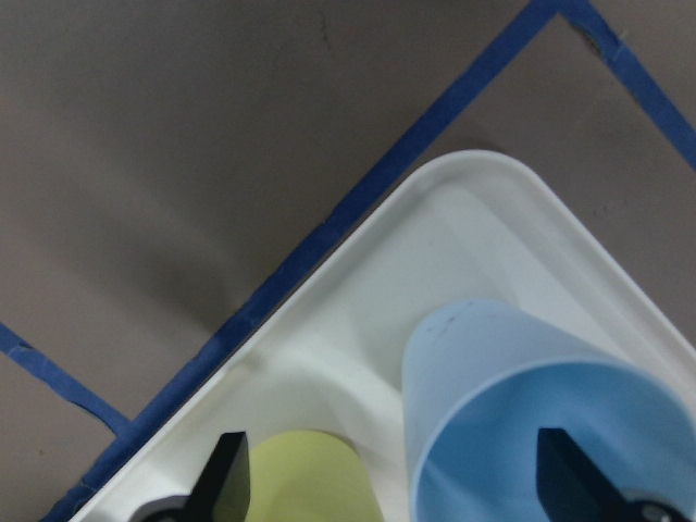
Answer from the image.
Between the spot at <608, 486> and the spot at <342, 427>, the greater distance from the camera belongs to the spot at <342, 427>.
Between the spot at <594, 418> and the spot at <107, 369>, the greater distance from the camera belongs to the spot at <107, 369>.
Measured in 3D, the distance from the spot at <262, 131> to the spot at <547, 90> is 11 centimeters.
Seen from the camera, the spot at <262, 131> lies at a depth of 19 centimeters.
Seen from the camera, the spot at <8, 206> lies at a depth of 19 centimeters.
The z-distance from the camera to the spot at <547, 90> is 19 centimeters.
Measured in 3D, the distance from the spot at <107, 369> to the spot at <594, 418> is 18 centimeters.
